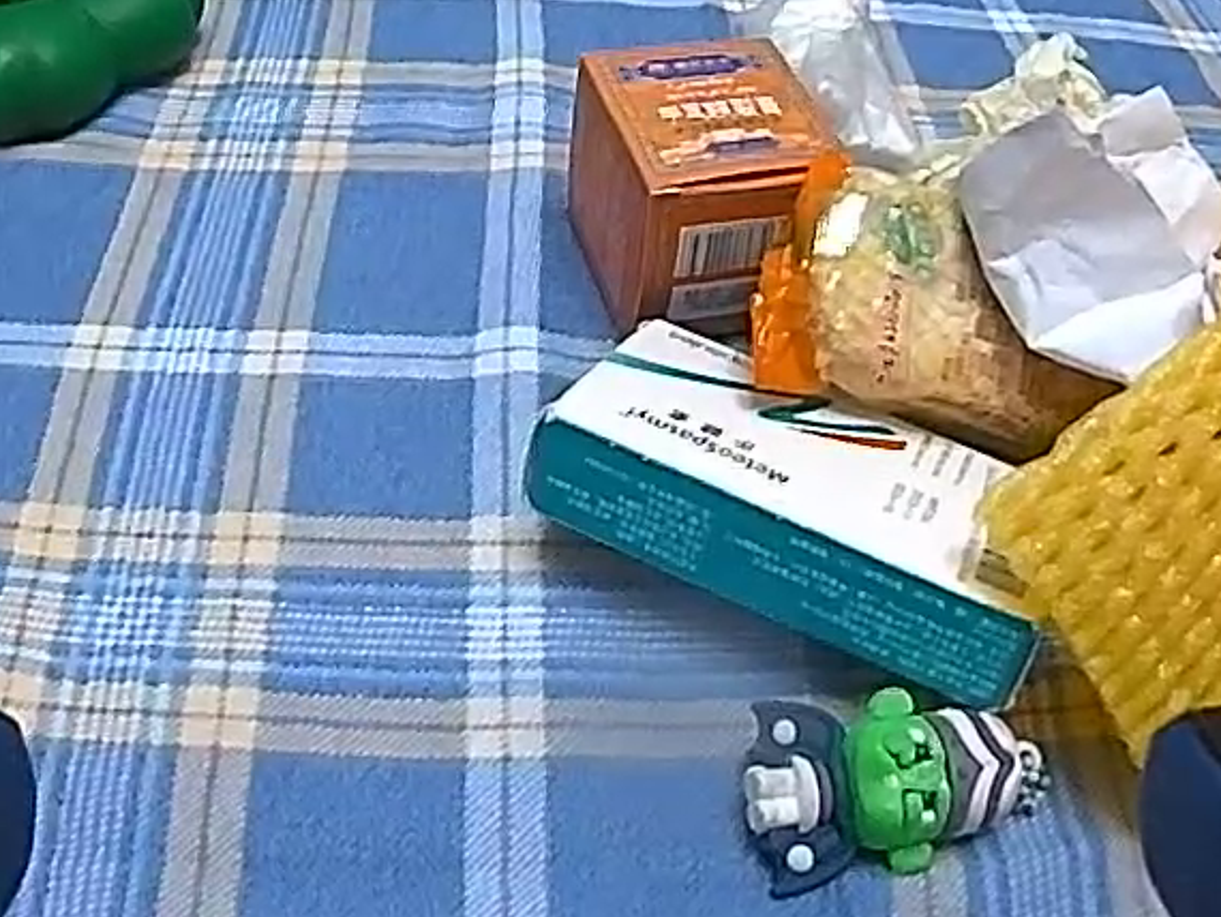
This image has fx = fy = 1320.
1. From the camera, how far is the blue plaid table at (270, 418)?
It's about 0.255 metres away.
2. Compute the real length of the teal box at (785, 515).
Around 0.081 metres, longest side.
3. Give the 3D distance separating the green flower-shaped case at (28, 22) and the orange box at (699, 172).
Somewhere around 0.180 metres.
4. Please estimate how far the snack bag at (913, 322) lies from the teal box at (785, 515).
They're about 0.045 metres apart.
5. What distance is the green flower-shaped case from the camera at?
Close to 0.306 metres.
